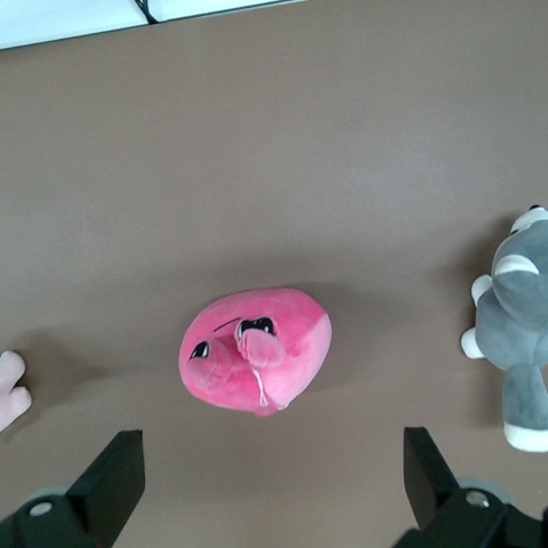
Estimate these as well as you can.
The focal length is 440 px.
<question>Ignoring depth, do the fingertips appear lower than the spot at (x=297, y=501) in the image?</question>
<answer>No.</answer>
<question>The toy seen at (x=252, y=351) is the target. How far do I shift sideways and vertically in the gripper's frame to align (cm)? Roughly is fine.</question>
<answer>Left by 4 centimetres; down by 4 centimetres.</answer>
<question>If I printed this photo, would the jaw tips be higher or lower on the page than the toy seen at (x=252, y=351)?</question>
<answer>Lower.</answer>
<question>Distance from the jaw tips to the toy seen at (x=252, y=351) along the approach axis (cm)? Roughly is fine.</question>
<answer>26 centimetres.</answer>
